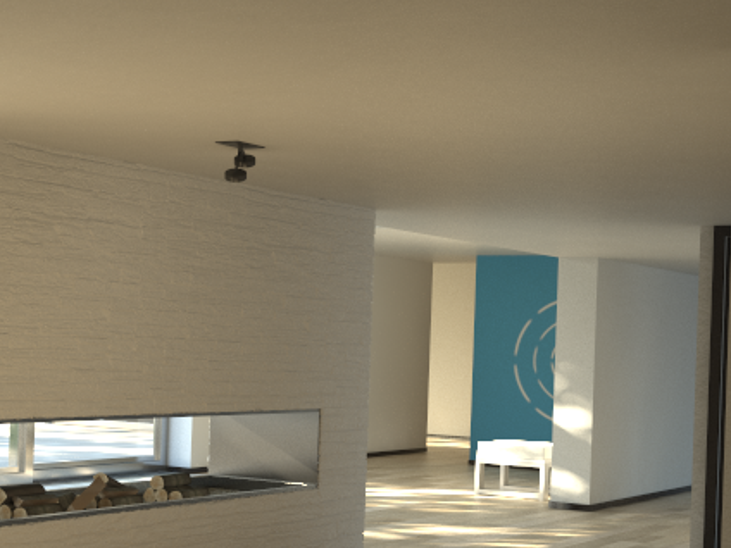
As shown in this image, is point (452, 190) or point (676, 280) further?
point (676, 280)

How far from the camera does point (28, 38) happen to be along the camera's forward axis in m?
3.80

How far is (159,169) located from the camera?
260 inches

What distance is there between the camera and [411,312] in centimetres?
1741

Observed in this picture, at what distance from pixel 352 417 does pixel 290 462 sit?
17.4 inches

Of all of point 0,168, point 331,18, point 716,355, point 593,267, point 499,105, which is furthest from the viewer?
point 593,267

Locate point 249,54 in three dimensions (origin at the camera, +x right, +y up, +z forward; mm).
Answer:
(-300, 564, 3941)

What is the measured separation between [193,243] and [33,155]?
3.71 feet

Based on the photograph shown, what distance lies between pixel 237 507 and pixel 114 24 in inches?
155

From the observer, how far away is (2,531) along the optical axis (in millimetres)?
5733

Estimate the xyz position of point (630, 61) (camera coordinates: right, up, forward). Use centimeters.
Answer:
(66, 53, 393)

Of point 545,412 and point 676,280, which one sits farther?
point 545,412

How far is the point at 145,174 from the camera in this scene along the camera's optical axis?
256 inches

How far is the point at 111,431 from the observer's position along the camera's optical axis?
1311 centimetres

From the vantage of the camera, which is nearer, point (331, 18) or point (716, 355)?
point (331, 18)

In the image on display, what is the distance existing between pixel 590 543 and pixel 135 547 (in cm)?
420

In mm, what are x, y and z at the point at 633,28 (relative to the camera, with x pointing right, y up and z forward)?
(601, 553, 3536)

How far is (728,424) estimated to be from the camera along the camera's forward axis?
3714 mm

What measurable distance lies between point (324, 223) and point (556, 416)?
4681mm

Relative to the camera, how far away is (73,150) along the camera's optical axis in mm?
6068

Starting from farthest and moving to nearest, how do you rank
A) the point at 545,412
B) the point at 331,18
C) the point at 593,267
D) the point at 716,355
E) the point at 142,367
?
1. the point at 545,412
2. the point at 593,267
3. the point at 716,355
4. the point at 142,367
5. the point at 331,18

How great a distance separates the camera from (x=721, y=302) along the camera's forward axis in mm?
8676

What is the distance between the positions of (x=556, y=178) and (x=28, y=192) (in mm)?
2234
